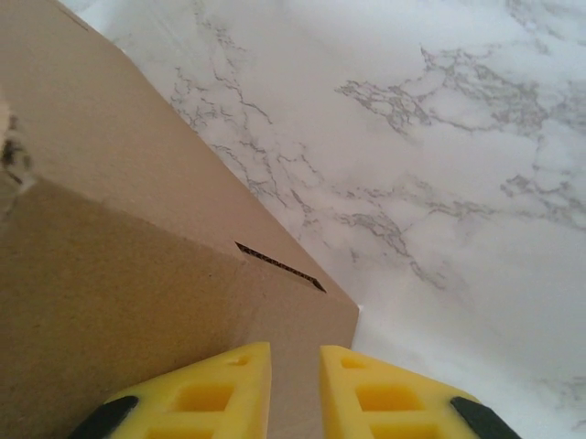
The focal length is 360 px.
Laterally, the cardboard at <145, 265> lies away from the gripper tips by 27 mm to the left.
